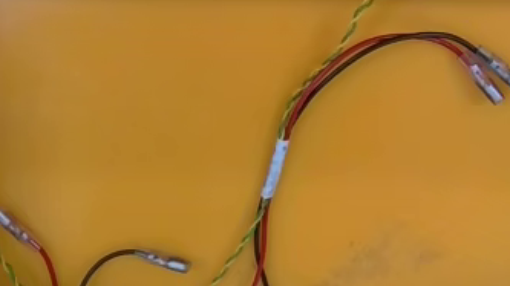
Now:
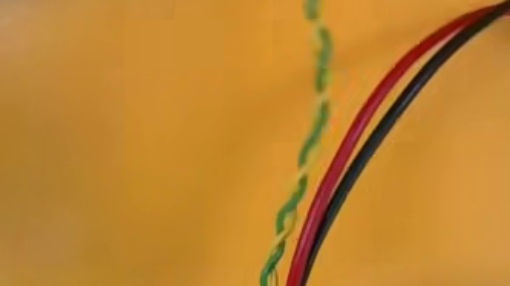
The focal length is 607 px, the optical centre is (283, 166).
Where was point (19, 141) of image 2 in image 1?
[187, 71]
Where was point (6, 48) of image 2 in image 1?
[196, 23]
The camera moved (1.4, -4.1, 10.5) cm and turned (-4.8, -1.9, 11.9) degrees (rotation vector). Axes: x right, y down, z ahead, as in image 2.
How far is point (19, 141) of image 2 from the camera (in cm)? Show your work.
Match in image 1: (187, 71)
Lens distortion: small
Without the rotation = (187, 71) rotated by (4.8, 1.9, -11.9) degrees = (183, 39)
Disparity in x = 183 - 19 = 164 px
Pixels from centre = 183 - 283 = -100 px
Depth = (focal length * move right - pixels from centre * move ahead) / disparity = (607 * 1.4 - (-100) * 10.5) / 164 = (849.8 - (-1050)) / 164 = 1899.8 / 164 = 11.6 cm
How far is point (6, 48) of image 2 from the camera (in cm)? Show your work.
Match in image 1: (196, 23)
Lens distortion: small
Without the rotation = (196, 23) rotated by (4.8, 1.9, -11.9) degrees = (181, -11)
Disparity in x = 181 - 6 = 175 px
Pixels from centre = 181 - 283 = -102 px
Depth = (focal length * move right - pixels from centre * move ahead) / disparity = (607 * 1.4 - (-102) * 10.5) / 175 = (849.8 - (-1071)) / 175 = 1920.8 / 175 = 11.0 cm
